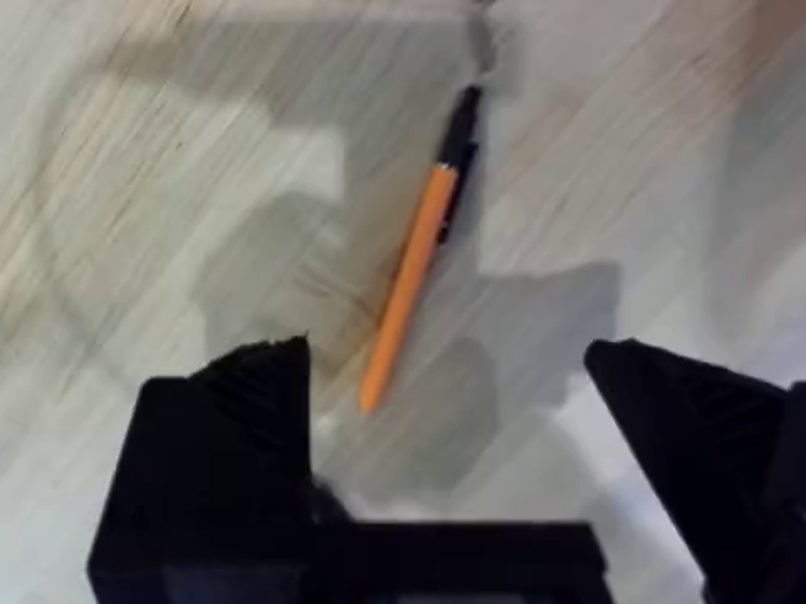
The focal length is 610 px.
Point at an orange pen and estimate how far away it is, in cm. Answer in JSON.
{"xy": [442, 192], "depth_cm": 25.4}
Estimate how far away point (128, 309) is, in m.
0.276
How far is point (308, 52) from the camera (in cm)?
24.9
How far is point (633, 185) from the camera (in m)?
0.261
